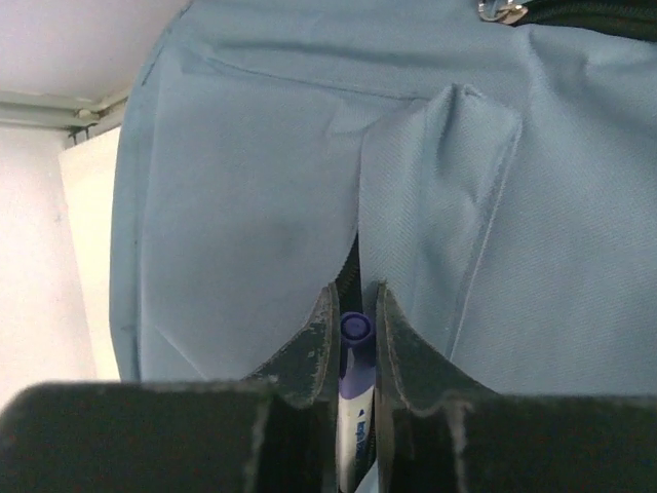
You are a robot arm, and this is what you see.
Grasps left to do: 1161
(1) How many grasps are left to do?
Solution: 1161 grasps
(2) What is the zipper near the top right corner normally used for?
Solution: Opening and closing fabric
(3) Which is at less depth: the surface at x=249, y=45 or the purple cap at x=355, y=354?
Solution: The purple cap at x=355, y=354.
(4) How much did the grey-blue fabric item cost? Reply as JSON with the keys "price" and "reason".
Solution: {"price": null, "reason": "The price can't be told from the photo."}
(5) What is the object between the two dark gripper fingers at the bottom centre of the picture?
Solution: It looks like a marker or pen with a purple end and a white body.
